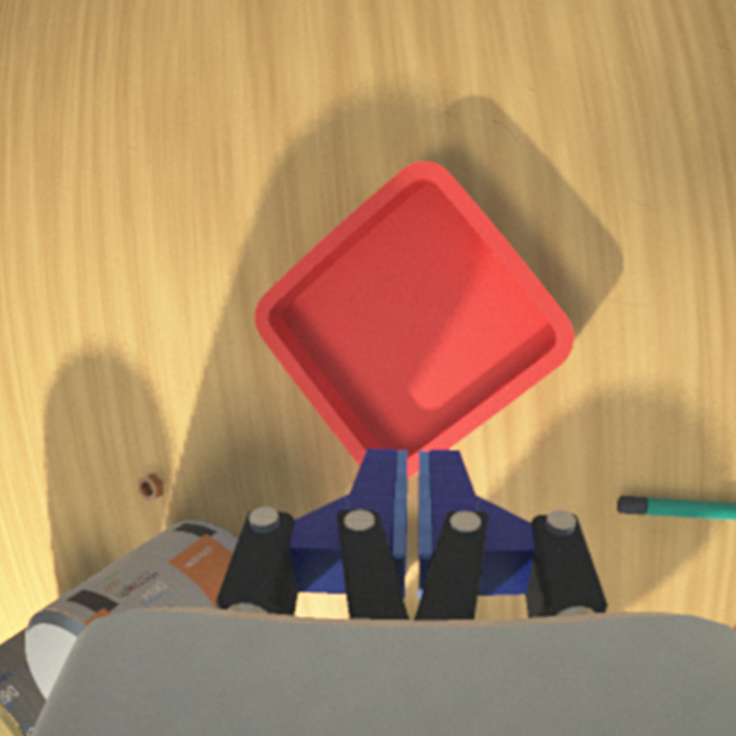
How far must I translate sideways so my jaws align with the pen at pixel (731, 510)? A rough figure will do.
13 centimeters right
Gripper vs the pen at pixel (731, 510) in the camera picture: move up or move down to point straight at it?
Down
How far is the nut at pixel (145, 488) displaced sideways from the gripper fingers? A rough figure will do.
15 centimeters left
Suppose you drive the end effector forward by 20 centimeters. Would you still come up short of the tray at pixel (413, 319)? Reply YES or NO.
NO
What's the lateral misalignment of the spot at pixel (4, 345) relative to the jaws? A rough figure will do.
26 centimeters left
What forward distance along the gripper's axis separates the fingertips from the spot at pixel (586, 208)? A rough figure will do.
About 13 centimeters
For alignment with the spot at pixel (586, 208), how should the TCP move sideways and vertically in the tool frame? A rough figure will do.
7 centimeters right and 3 centimeters up
